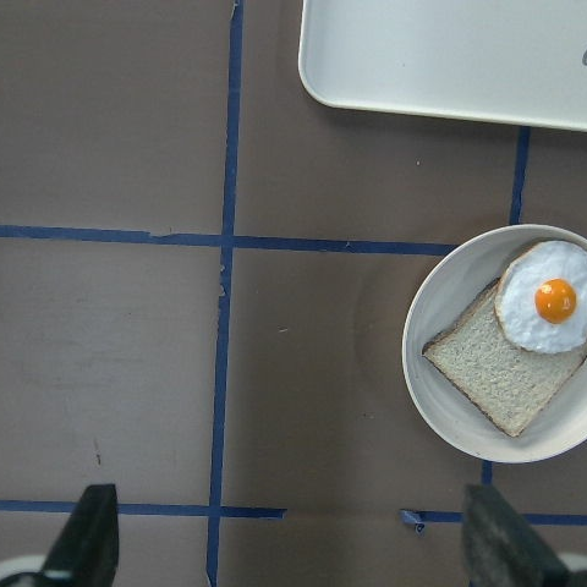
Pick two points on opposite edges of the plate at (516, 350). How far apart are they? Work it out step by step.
Real size: about 20.0 cm
Edge pixels: (516, 226), (516, 461)
Apparent size = 461 - 226 = 235 px
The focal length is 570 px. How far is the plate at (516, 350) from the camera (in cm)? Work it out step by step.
Depth = focal length * real size / apparent size = 570 * 20.0 / 235 = 48.5 cm
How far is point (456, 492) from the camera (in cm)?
51.2
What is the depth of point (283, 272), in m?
0.48
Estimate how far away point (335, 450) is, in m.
0.50
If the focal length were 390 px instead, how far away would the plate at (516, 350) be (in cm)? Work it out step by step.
Depth = focal length * real size / apparent size = 390 * 20.0 / 235 = 33.2 cm
